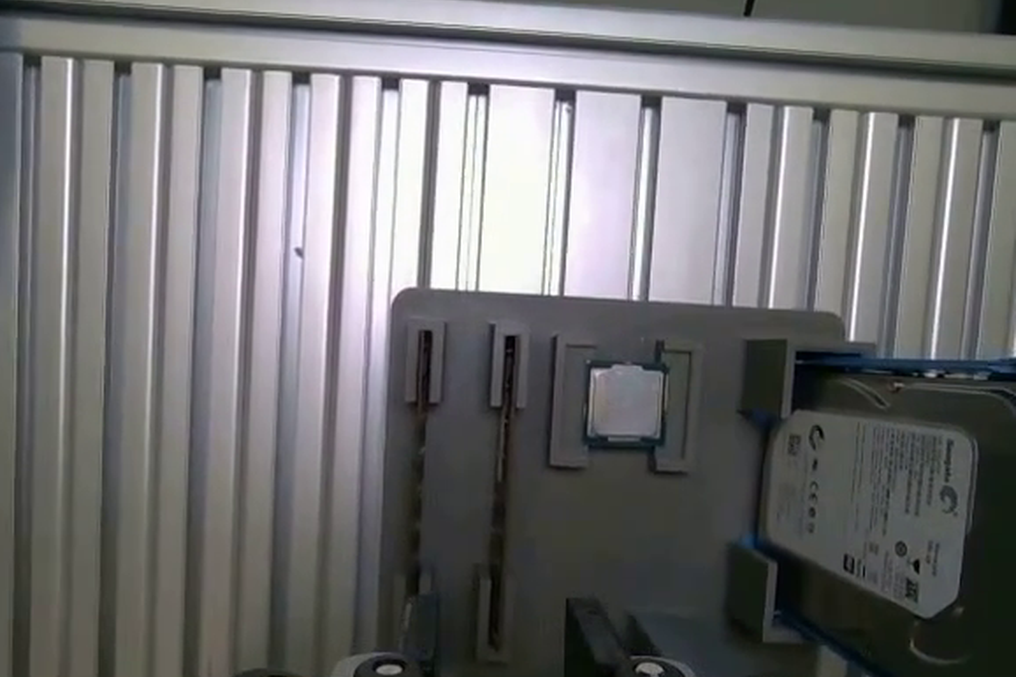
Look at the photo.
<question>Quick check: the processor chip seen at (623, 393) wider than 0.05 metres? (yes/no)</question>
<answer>No</answer>
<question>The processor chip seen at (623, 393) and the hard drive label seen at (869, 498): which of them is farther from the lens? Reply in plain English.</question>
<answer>The processor chip is deeper.</answer>
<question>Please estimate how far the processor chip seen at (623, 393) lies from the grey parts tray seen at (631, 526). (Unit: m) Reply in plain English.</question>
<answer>Estimated: 0.06 metres.</answer>
